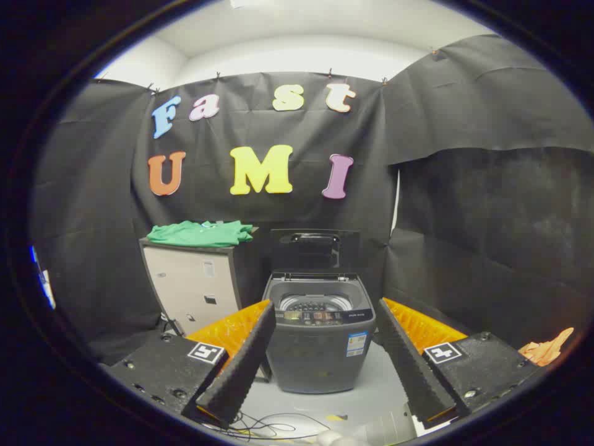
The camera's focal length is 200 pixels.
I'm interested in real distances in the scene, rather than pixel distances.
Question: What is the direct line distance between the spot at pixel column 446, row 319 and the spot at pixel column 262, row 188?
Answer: Approx. 121.5 centimeters.

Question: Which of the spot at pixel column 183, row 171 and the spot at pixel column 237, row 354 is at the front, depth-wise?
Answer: The spot at pixel column 237, row 354.

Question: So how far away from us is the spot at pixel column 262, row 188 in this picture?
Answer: Approx. 111.1 centimeters.

